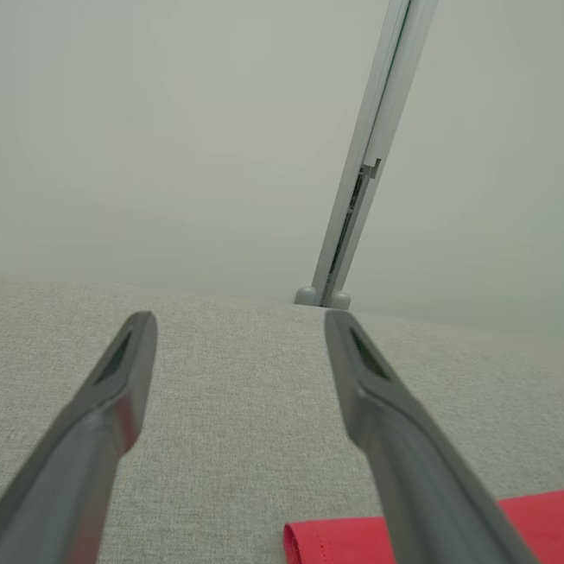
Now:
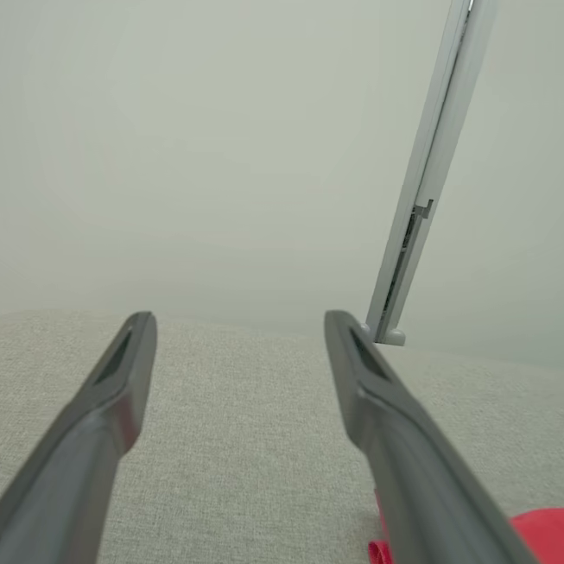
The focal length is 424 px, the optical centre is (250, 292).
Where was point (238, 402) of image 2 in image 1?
[165, 375]
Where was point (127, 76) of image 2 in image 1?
[47, 8]
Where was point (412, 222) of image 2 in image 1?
[359, 182]
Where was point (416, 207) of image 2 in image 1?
[364, 167]
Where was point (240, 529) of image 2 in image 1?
[156, 518]
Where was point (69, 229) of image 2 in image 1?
out of view
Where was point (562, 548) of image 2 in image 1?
hidden
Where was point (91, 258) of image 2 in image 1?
[16, 217]
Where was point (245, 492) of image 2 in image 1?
[165, 476]
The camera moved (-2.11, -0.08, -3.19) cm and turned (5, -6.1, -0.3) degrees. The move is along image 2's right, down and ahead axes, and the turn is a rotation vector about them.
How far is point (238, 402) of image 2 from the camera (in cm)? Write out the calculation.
In image 1: (165, 375)
Lens distortion: small
With the camera's turn undone = (165, 375) rotated by (-5, 6.1, 0.3) degrees = (209, 412)
Shift in x = 209 - 238 = -29 px
Pixels from centre = 209 - 250 = -41 px
Depth = (focal length * move right - pixels from centre * move ahead) / shift = (424 * (-2.11) - (-41) * (-3.19)) / (-29) = (-894.64 - 130.79) / (-29) = -1025.43 / (-29) = 35.4 cm
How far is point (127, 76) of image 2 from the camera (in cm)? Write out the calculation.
In image 1: (47, 8)
Lens distortion: too large to triangulate
Depth ~ 67.7 cm
